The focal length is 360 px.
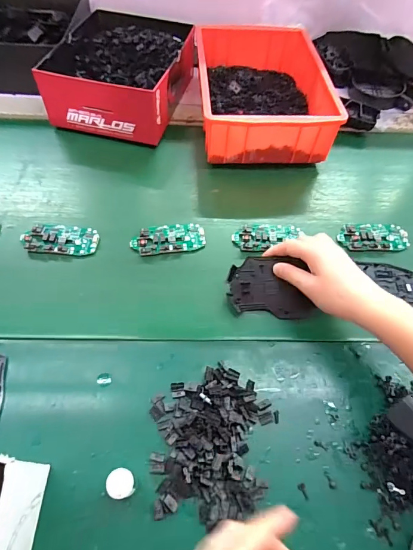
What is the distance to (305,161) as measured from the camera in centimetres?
56.4

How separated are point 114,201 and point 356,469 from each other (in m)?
0.441

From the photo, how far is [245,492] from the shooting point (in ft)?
1.079

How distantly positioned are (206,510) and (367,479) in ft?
0.518

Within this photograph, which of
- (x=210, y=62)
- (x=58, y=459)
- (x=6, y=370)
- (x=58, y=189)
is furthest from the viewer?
(x=210, y=62)

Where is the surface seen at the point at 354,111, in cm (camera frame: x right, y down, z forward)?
(25.9, -28.6, 62.6)

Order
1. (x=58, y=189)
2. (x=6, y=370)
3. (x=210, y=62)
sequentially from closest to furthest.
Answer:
(x=6, y=370)
(x=58, y=189)
(x=210, y=62)

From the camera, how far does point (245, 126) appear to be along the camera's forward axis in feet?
1.677

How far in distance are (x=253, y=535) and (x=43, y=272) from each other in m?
0.387

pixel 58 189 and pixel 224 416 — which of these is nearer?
pixel 224 416

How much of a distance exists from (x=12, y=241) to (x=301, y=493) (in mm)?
451

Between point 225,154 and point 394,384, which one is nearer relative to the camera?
point 394,384

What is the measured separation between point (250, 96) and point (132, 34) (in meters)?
0.232

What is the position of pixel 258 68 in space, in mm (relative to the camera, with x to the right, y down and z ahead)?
(101, -403, 697)

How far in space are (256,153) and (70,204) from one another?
0.943 ft

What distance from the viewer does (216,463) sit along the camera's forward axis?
33.3cm

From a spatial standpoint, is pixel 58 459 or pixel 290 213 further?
pixel 290 213

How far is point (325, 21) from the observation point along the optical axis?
738 mm

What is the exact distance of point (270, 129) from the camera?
0.520 m

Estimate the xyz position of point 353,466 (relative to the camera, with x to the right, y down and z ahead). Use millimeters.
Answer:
(143, 187, 349)

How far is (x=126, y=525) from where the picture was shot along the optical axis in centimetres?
31.6

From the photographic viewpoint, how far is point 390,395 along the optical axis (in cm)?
38.1

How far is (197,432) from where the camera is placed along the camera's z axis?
0.346m
